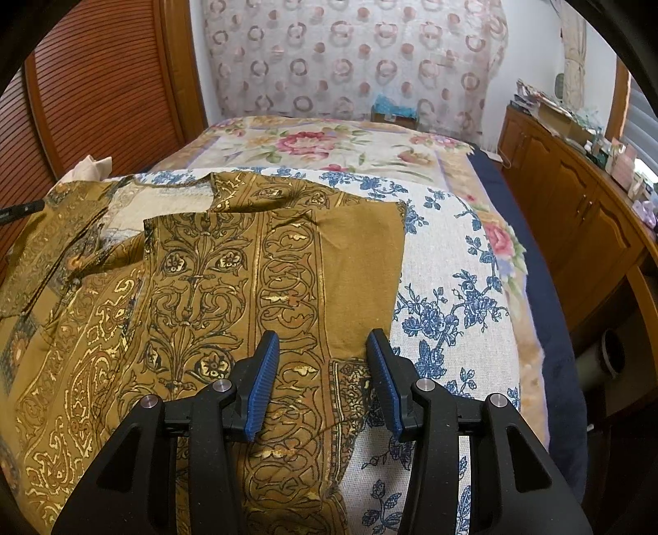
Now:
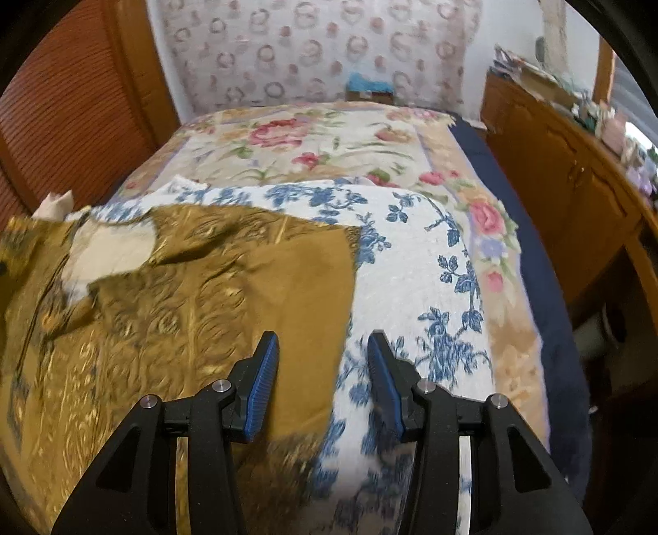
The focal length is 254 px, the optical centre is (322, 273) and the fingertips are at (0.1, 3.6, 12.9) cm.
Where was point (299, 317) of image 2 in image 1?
[360, 262]
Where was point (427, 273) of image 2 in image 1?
[458, 247]
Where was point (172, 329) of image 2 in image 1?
[234, 265]
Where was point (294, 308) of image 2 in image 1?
[355, 255]
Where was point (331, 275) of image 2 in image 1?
[386, 233]
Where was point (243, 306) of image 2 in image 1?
[309, 249]
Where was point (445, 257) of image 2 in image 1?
[471, 237]
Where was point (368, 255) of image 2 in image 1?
[411, 228]
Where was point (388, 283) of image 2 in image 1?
[428, 250]
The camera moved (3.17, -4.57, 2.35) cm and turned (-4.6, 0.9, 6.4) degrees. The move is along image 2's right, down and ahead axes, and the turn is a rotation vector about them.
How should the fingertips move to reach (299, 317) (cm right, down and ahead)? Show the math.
In image 1: (360, 262)
Lens distortion: small
Corrected for the turn = (360, 262) rotated by (4.6, -0.9, -6.4) degrees = (354, 238)
Parallax in y = 238 - 317 = -79 px
Pixels from centre = 238 - 273 = -35 px
Depth = (focal length · move down - pixels from centre · move ahead) / parallax = (254 · (-4.57) - (-35) · 2.35) / (-79) = (-1160.78 - (-82.25)) / (-79) = -1078.53 / (-79) = 13.7 cm
Right of the camera = (x - centre x) · depth / focal length = (299 - 322) · 13.7 / 254 = -1.2 cm
Down from the camera = (y - centre y) · depth / focal length = (317 - 273) · 13.7 / 254 = 2.4 cm
From the fingertips = (right, down, depth) - fingertips = (-1.2, 2.4, 13.7) - (0.1, 3.6, 12.9) = (-1.3, -1.2, 0.8) cm
Between the fingers? maybe
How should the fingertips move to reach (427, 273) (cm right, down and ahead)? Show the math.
In image 1: (458, 247)
Lens distortion: too large to triangulate
Depth ≈ 14.9 cm
Right of the camera ≈ 6.6 cm
Down from the camera ≈ 0.0 cm
From the fingertips = (right, down, depth) - fingertips = (6.6, 0.0, 14.9) - (0.1, 3.6, 12.9) = (6.5, -3.6, 2.0) cm
Between the fingers? no
